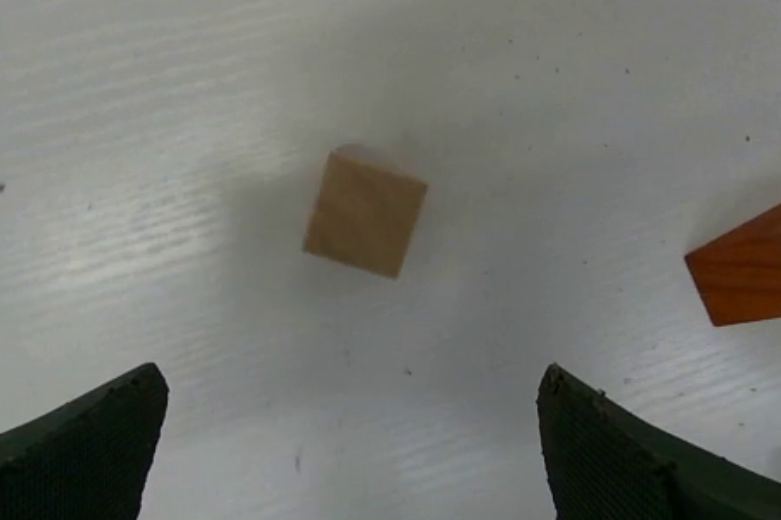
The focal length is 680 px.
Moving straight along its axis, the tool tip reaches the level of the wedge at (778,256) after 7 centimeters.
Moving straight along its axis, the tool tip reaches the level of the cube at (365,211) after 6 centimeters.
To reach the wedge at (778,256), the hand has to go right.
